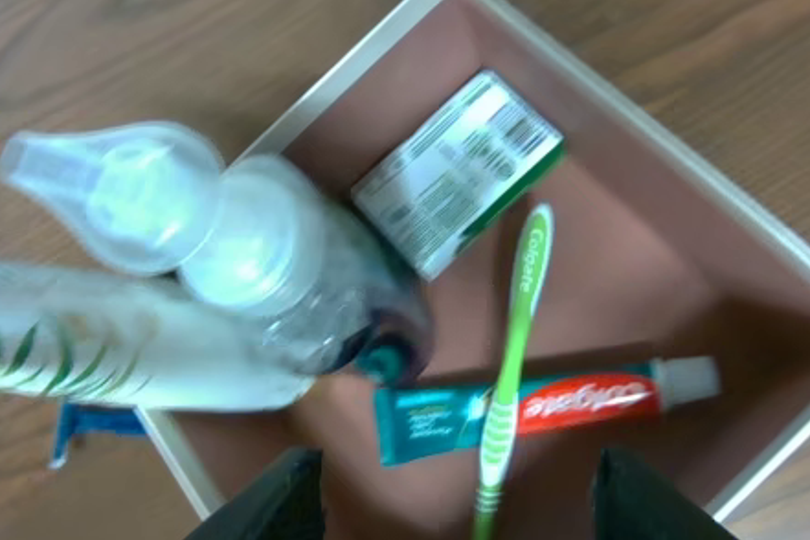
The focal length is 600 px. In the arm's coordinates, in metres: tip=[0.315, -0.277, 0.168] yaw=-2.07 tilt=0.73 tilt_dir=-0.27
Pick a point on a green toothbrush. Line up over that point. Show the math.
Green toothbrush: pixel (531, 265)
Spot straight below the gripper: (521, 442)
Gap right in the image: about 0.007 m
Gap up in the image: about 0.077 m
Image right, in the arm's axes = (cos(yaw), sin(yaw)) = (cos(-2.07), sin(-2.07)) = (-0.479, -0.878)
Image up, in the arm's axes = (-sin(yaw), cos(yaw)) = (0.878, -0.479)
Move = gap right * image right + gap up * image up = 0.007 * (-0.479, -0.878) + 0.077 * (0.878, -0.479) = (0.064, -0.043) m
Target = tip + move = (0.315, -0.277) + (0.064, -0.043) = (0.379, -0.320) m
Distance to move = sqrt(0.064^2 + (-0.043)^2) = 0.077 m
Lined up before the move (within 0.02 m)? 0.077 >= 0.02, so no
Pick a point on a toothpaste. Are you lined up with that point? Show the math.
Toothpaste: pixel (428, 417)
Spot straight below the gripper: (521, 442)
Gap right in the image: about -0.038 m
Gap up in the image: about 0.010 m
Image right, in the arm's axes = (cos(yaw), sin(yaw)) = (cos(-2.07), sin(-2.07)) = (-0.479, -0.878)
Image up, in the arm's axes = (-sin(yaw), cos(yaw)) = (0.878, -0.479)
Move = gap right * image right + gap up * image up = -0.038 * (-0.479, -0.878) + 0.010 * (0.878, -0.479) = (0.027, 0.029) m
Target = tip + move = (0.315, -0.277) + (0.027, 0.029) = (0.342, -0.248) m
Distance to move = sqrt(0.027^2 + 0.029^2) = 0.040 m
Lined up (within 0.02 m)? 0.040 >= 0.02, so no
